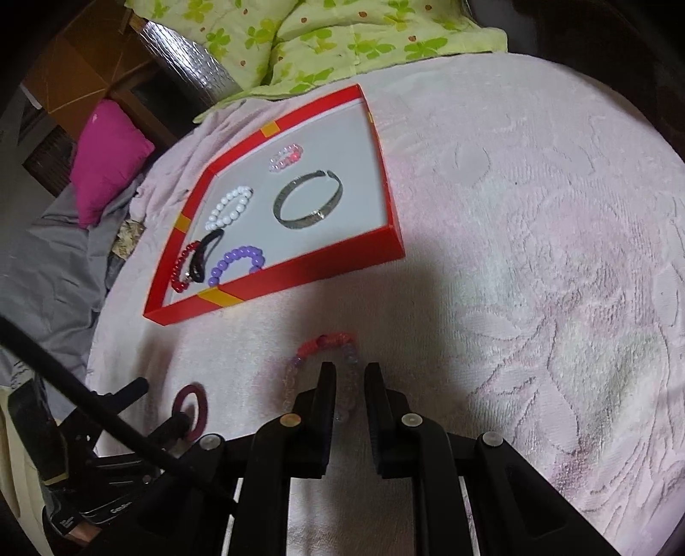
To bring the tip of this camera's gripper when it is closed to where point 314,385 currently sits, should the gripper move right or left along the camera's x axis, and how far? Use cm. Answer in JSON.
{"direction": "left", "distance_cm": 2.0}

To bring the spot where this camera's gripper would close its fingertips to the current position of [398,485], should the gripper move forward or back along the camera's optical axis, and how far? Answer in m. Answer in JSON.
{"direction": "back", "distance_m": 0.027}

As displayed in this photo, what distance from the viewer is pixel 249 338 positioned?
17.9 centimetres

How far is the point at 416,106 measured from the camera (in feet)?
0.76

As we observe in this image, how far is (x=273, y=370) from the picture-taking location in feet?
0.52

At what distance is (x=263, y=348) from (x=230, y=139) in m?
0.46

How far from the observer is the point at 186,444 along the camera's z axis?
16.5 centimetres

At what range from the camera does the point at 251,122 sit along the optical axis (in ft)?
1.34

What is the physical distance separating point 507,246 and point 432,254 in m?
0.05

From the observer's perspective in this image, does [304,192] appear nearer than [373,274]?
No

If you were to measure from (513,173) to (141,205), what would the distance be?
0.76 meters

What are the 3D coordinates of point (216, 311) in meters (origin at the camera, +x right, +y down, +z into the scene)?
(-0.114, 0.008, 0.210)

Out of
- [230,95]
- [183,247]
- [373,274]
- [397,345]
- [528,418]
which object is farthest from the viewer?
[230,95]

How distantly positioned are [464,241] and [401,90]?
0.915 feet

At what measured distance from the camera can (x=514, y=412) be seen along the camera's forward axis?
0.10m

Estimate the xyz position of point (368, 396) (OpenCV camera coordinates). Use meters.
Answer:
(0.008, 0.035, 0.093)

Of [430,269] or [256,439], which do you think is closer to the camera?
[256,439]

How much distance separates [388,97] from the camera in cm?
26.4

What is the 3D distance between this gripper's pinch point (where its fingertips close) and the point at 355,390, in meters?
0.01

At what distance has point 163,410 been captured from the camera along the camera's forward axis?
0.20 m

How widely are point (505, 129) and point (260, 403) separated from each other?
0.976 ft

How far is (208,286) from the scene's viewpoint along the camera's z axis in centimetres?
22.2

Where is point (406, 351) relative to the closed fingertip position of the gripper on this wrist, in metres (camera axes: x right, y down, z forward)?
(0.029, -0.011, 0.002)

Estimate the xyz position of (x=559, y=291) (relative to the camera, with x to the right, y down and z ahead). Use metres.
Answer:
(0.115, -0.006, 0.109)

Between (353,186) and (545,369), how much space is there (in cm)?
18.2

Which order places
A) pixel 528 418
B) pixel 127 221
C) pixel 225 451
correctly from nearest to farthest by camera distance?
pixel 225 451, pixel 528 418, pixel 127 221

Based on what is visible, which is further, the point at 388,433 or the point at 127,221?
the point at 127,221
